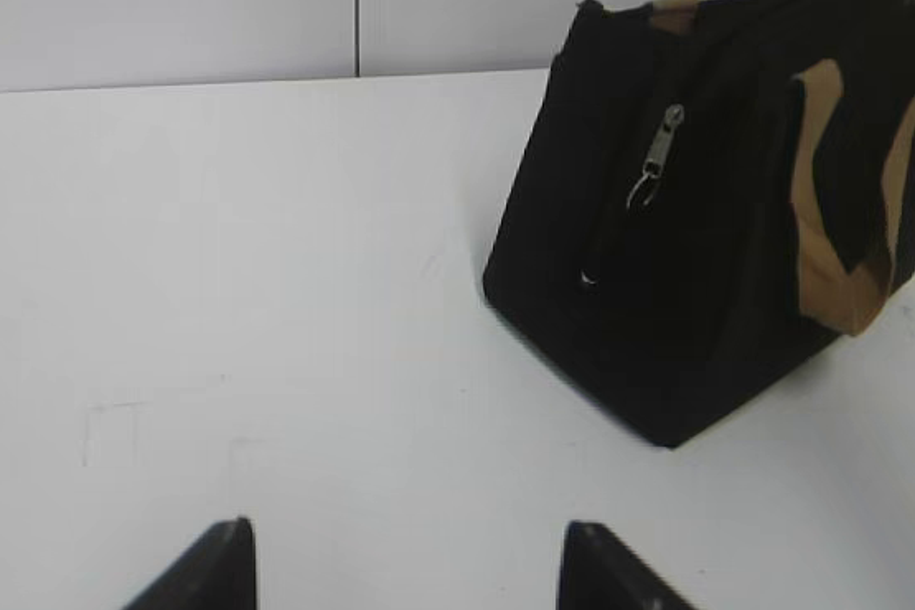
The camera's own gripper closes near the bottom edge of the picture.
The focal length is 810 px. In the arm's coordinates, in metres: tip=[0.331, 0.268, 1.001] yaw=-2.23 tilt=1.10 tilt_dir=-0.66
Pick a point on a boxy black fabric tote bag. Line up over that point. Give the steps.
Boxy black fabric tote bag: at (688, 272)
Spot straight below the gripper: below the picture
Offset right in the picture ≈ 0.127 m
Offset up in the picture ≈ 0.217 m
Picture right, in the arm's axes = (cos(yaw), sin(yaw)) = (cos(-2.23), sin(-2.23)) = (-0.612, -0.790)
Picture up, in the arm's axes = (-sin(yaw), cos(yaw)) = (0.790, -0.612)
Move = offset right · picture right + offset up · picture up = 0.127 · (-0.612, -0.790) + 0.217 · (0.790, -0.612) = (0.094, -0.233) m
Goal = tip + move = (0.331, 0.268) + (0.094, -0.233) = (0.425, 0.035) m
Length of the move = √(0.094² + (-0.233)²) = 0.251 m
Lined up to begin with (within 0.02 m)? 0.251 ≥ 0.02, so no
